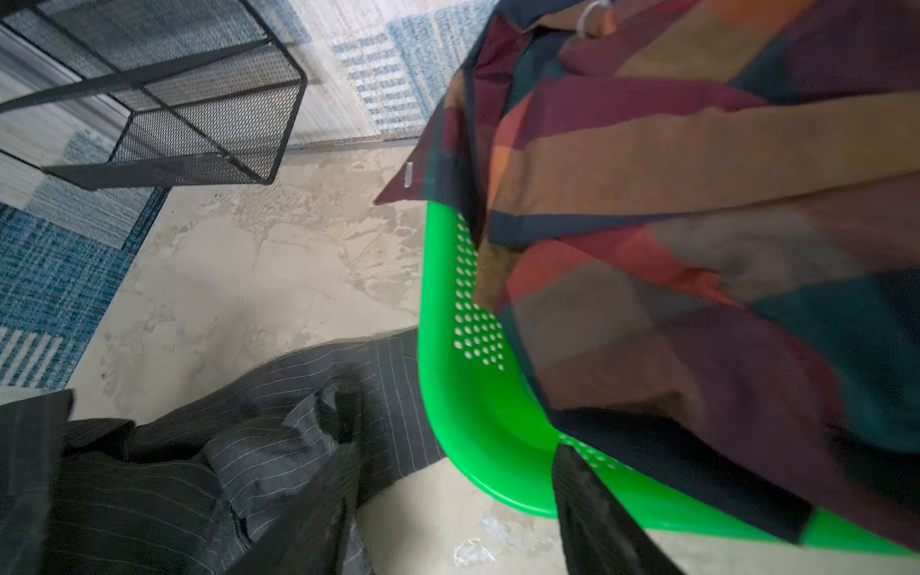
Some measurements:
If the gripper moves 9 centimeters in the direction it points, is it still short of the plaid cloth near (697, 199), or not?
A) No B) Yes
A
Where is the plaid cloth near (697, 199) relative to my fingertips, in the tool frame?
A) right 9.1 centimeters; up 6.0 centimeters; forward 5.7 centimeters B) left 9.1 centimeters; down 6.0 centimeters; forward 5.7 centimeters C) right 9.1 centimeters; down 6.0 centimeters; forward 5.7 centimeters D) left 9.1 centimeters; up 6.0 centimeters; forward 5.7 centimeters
A
